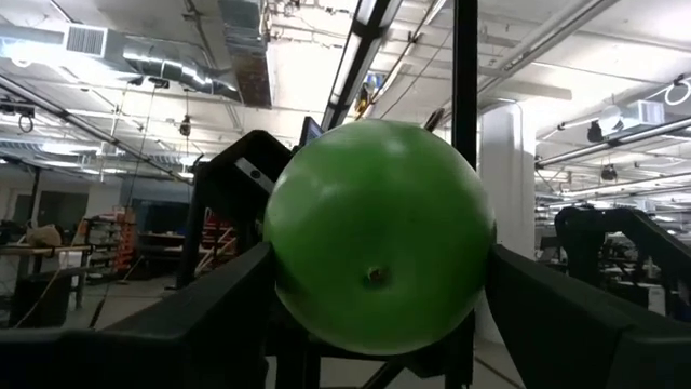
<question>Which lies at the greater depth: the spot at (x=45, y=247) or the spot at (x=410, y=255)? Use a full sentence.</question>
<answer>From the camera's viewpoint, the farther of the spot at (x=45, y=247) and the spot at (x=410, y=255) is the spot at (x=45, y=247).</answer>
<question>What distance separates the spot at (x=636, y=132) from the camera? Use a full sentence.</question>
<answer>The range from the camera to the spot at (x=636, y=132) is 3.96 meters.</answer>
<question>How far does the camera sit from the spot at (x=55, y=312)? Use a full sentence.</question>
<answer>From where the picture was taken, the spot at (x=55, y=312) is about 3.08 meters away.</answer>
<question>how far the spot at (x=353, y=48) from the spot at (x=636, y=132)
Use a full sentence.</question>
<answer>Between the spot at (x=353, y=48) and the spot at (x=636, y=132), the distance is 3.67 meters.</answer>
<question>Estimate how far from the lens the spot at (x=629, y=112) is. Use a full sentence.</question>
<answer>In this image, the depth of the spot at (x=629, y=112) is roughly 3.92 meters.</answer>
<question>Looking at this photo, would you say the spot at (x=615, y=72) is nearer to the camera than the spot at (x=353, y=48)? Answer yes or no.</question>
<answer>No.</answer>
<question>how far away is the spot at (x=45, y=247) from the spot at (x=615, y=72)
Use a full sentence.</question>
<answer>The Euclidean distance from the spot at (x=615, y=72) to the spot at (x=45, y=247) measures 5.90 meters.</answer>
